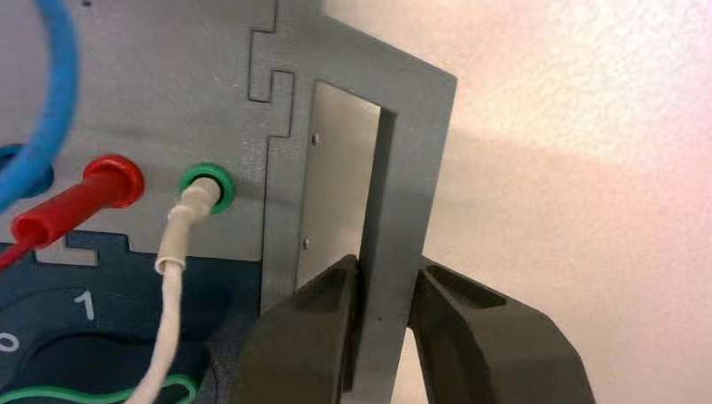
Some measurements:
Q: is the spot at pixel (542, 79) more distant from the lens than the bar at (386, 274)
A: Yes.
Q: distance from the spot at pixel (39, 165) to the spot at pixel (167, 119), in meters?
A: Roughly 0.033 m in a straight line.
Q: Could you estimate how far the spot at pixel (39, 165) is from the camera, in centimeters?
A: Estimated at 9.1 cm.
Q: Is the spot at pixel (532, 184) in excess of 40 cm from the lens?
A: No.
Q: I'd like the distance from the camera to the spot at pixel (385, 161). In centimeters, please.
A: About 10.4 cm from the camera.
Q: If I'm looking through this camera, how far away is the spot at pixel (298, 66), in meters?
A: The camera is 0.090 m from the spot at pixel (298, 66).
